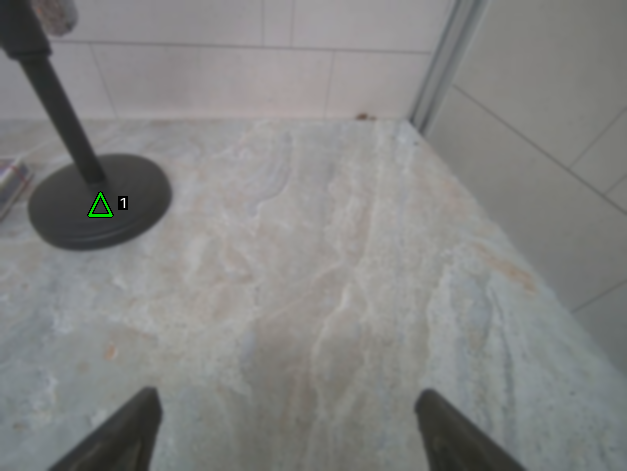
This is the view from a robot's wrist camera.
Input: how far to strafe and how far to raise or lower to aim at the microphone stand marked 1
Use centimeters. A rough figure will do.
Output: left 17 centimeters; up 2 centimeters
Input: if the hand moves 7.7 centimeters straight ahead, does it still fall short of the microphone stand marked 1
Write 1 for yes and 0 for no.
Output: 1
